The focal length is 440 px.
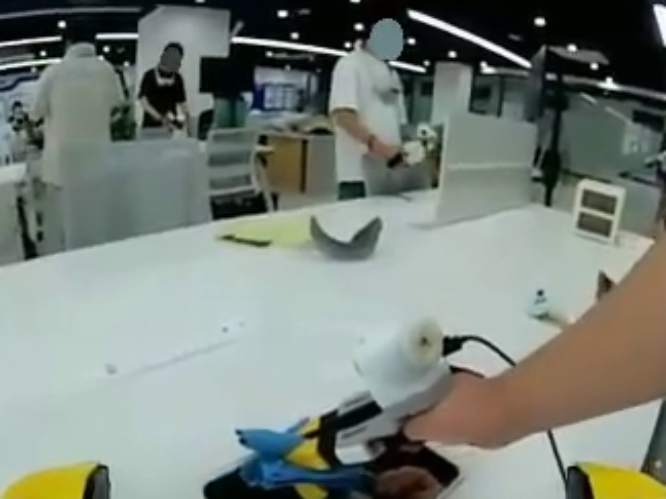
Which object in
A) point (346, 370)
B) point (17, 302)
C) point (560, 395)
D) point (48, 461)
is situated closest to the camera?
point (560, 395)

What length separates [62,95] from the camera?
5.492 ft

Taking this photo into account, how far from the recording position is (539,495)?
371mm

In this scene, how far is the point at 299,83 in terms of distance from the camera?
19.729 feet

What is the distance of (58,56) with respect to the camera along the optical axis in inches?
211.50

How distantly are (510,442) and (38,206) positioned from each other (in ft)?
9.439

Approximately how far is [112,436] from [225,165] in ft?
9.611

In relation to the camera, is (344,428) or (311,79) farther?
(311,79)

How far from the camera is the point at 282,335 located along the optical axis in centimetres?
67.4

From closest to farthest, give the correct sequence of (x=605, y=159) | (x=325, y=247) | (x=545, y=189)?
(x=325, y=247) → (x=545, y=189) → (x=605, y=159)

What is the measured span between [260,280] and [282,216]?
0.514 m

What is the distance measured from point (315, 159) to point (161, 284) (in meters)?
4.123

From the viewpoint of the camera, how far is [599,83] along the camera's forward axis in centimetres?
519.8

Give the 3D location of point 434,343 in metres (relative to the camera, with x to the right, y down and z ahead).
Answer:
(0.081, 0.075, 0.335)

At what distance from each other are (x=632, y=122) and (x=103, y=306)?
668.1 centimetres

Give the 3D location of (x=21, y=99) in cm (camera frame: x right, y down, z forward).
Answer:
(-468.7, -237.1, 509.2)

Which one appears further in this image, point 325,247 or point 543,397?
point 325,247

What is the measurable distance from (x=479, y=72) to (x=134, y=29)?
5.329 m

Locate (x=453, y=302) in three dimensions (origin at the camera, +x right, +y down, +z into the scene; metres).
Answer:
(0.236, 0.103, 0.828)

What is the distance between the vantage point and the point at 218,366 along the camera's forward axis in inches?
22.86

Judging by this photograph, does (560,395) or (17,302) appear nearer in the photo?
(560,395)

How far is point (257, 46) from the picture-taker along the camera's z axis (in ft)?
19.363

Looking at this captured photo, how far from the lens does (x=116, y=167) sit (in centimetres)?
111.1
